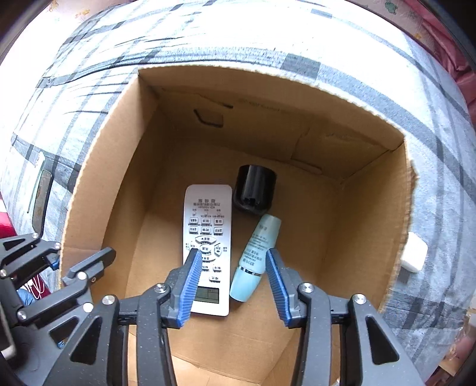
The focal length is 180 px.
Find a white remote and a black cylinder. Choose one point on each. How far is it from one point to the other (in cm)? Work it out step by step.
White remote: at (208, 237), depth ≈ 16.8 cm
Black cylinder: at (254, 190), depth ≈ 16.2 cm
Difference across the image ≈ 6.1 cm
Depth difference = 16.8 - 16.2 = 0.6 cm
Distance = √(difference across the image² + depth difference²) = √(6.1² + 0.6²) = 6.1 cm
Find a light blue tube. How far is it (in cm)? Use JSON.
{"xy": [257, 255], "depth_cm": 16.1}
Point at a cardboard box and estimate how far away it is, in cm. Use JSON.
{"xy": [98, 190], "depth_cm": 11.5}
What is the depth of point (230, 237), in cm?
16.8
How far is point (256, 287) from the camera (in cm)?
16.1
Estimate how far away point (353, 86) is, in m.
0.19
